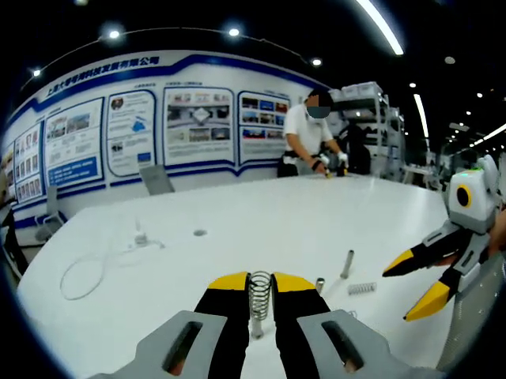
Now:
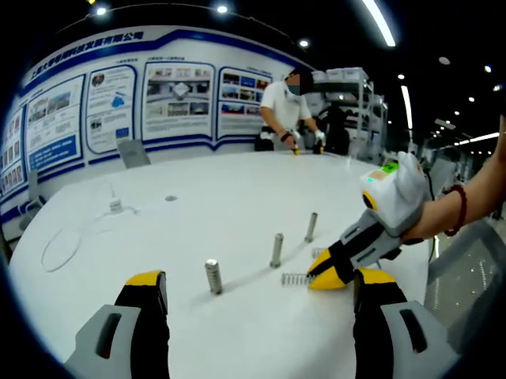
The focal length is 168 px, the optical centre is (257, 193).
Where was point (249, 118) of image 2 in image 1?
[270, 142]
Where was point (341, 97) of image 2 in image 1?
[358, 114]
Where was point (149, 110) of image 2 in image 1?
[171, 136]
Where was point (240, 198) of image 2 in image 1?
[272, 232]
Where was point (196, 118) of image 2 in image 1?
[218, 144]
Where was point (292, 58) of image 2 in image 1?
[306, 78]
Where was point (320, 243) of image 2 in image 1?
[355, 279]
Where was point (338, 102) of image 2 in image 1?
[356, 119]
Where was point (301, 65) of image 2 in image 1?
[316, 84]
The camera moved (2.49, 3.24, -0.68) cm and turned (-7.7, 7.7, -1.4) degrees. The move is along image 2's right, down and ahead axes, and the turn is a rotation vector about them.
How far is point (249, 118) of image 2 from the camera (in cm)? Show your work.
Same point in image 1: (270, 142)
Lens distortion: too large to triangulate
Depth by eye ≈ 239.9 cm
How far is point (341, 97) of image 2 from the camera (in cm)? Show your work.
Same point in image 1: (358, 114)
Lens distortion: too large to triangulate
Depth by eye ≈ 299.9 cm
